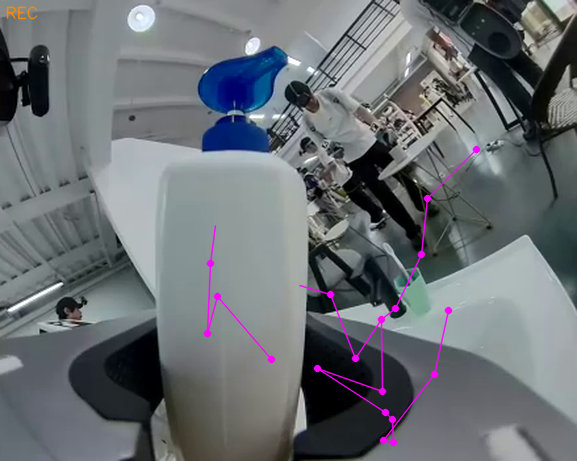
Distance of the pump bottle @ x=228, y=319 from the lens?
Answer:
5.6 cm
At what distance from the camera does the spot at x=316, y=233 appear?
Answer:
215.5 cm
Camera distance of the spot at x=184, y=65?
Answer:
365.0 cm
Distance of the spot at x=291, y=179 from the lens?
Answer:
6.6 cm
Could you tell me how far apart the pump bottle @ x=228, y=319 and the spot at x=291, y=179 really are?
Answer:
4.9 cm
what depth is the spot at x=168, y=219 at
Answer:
5.3 cm
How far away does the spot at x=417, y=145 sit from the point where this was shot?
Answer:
117.4 cm
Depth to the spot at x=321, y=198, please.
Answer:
400.2 cm
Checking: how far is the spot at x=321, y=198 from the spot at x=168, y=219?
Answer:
405.8 cm
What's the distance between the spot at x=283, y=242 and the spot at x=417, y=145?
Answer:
150.2 cm
